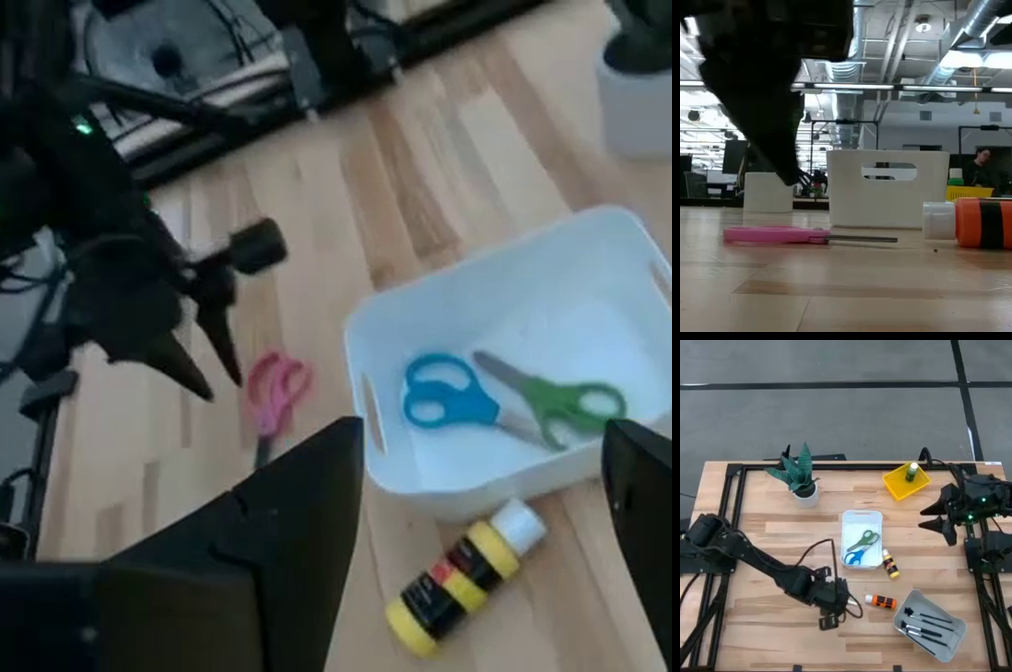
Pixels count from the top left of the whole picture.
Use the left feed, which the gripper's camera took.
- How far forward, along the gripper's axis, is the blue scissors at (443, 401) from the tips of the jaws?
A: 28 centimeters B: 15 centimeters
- A
